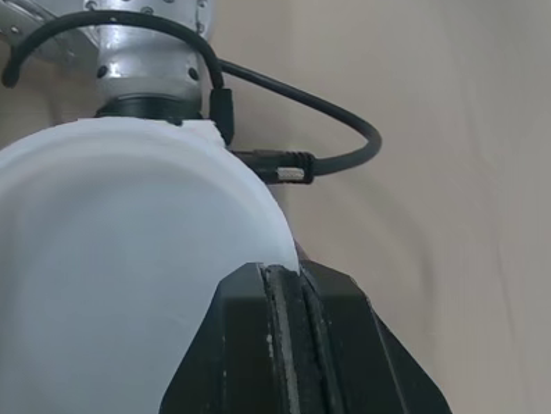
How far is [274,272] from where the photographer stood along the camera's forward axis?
3.17 inches

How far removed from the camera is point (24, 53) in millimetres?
204

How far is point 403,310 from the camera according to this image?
0.271m

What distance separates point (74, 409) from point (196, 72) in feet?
0.523

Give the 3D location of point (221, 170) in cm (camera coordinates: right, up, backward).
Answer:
(-1.0, 0.7, -10.2)

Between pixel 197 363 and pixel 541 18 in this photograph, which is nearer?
pixel 197 363

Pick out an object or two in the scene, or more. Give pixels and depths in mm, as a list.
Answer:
- translucent white lid (88, 320): 102 mm

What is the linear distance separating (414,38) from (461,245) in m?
0.133

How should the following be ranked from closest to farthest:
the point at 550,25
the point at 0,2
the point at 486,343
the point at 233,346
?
the point at 233,346 < the point at 0,2 < the point at 486,343 < the point at 550,25

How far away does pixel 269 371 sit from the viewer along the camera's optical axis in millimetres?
63

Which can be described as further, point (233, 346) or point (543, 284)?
point (543, 284)

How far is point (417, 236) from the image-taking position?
0.288m

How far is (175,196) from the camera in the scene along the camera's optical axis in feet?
0.345

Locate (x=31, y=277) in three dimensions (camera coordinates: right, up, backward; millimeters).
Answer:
(-46, -13, -100)

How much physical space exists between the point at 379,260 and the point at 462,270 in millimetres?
45

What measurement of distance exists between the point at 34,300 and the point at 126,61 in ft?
0.443

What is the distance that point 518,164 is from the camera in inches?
12.62

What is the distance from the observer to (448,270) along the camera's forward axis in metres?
0.285
